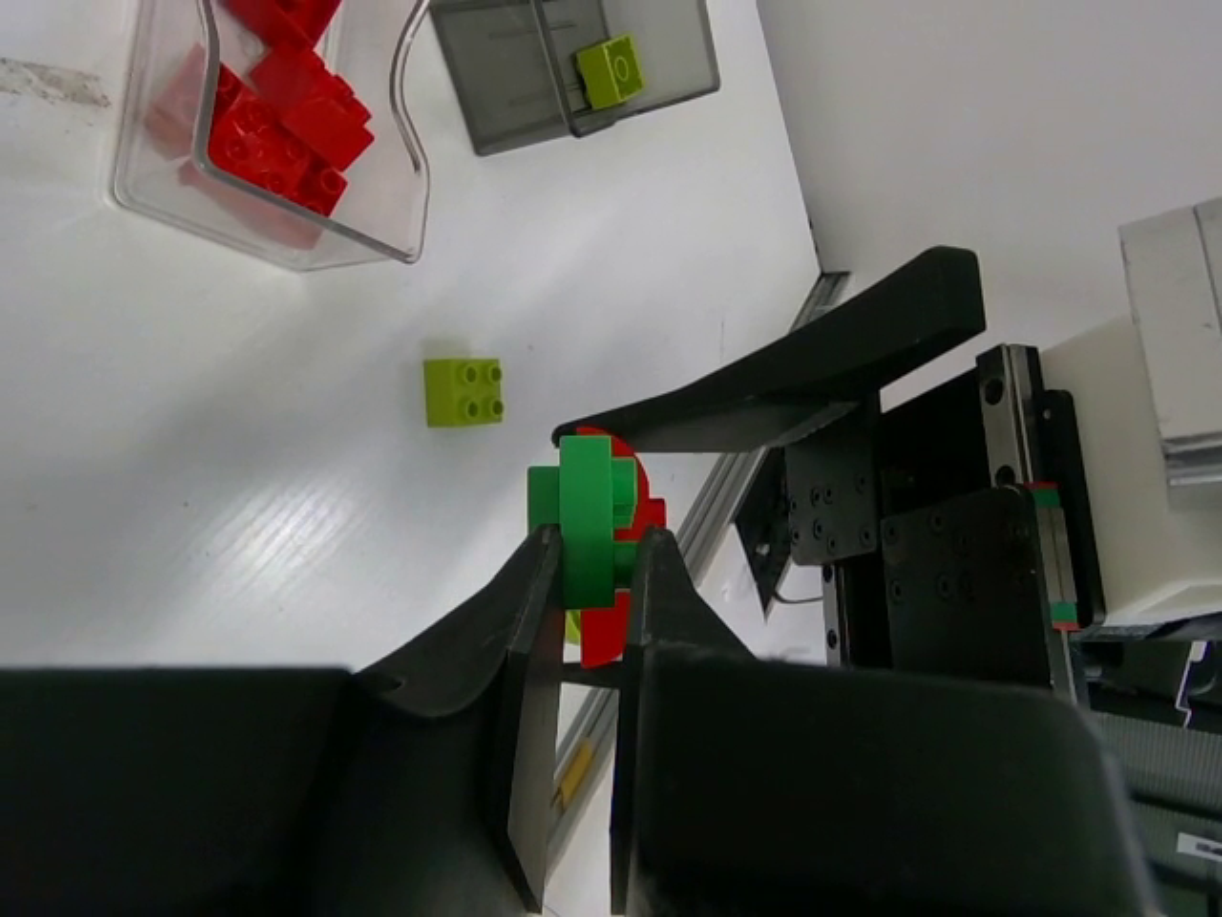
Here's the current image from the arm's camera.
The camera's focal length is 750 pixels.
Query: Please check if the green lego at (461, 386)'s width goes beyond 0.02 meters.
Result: yes
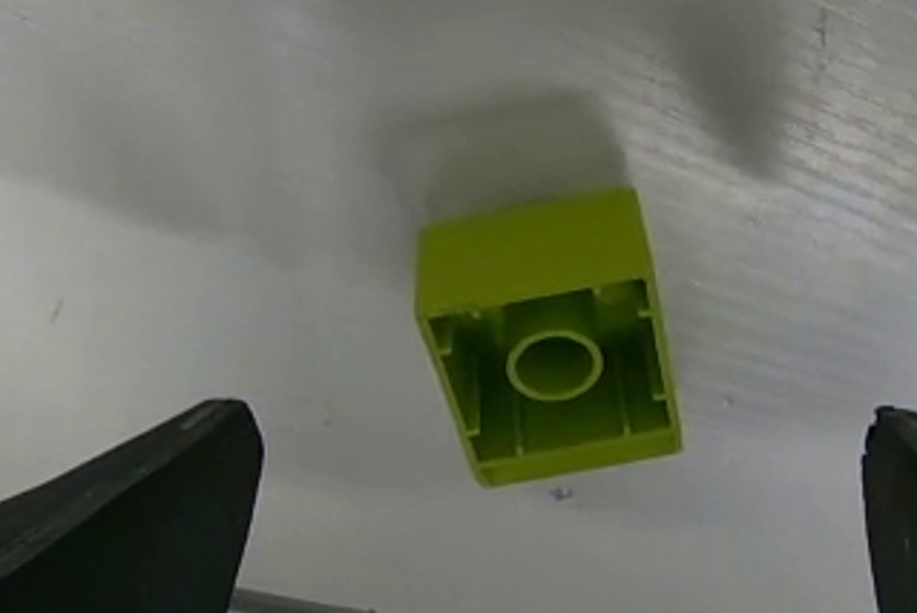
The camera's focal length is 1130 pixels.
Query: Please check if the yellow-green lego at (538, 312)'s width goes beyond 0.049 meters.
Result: no
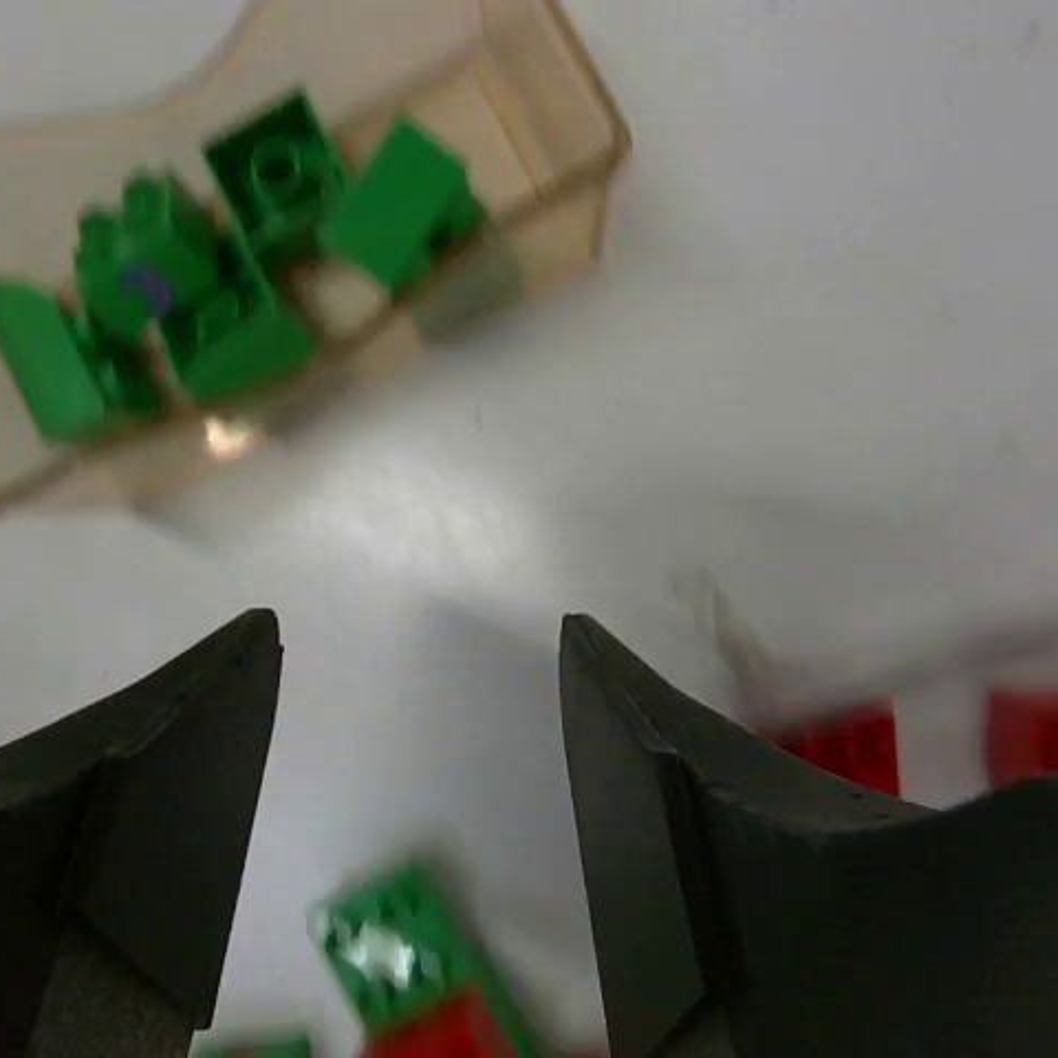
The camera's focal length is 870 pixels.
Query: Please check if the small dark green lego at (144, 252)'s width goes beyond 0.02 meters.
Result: yes
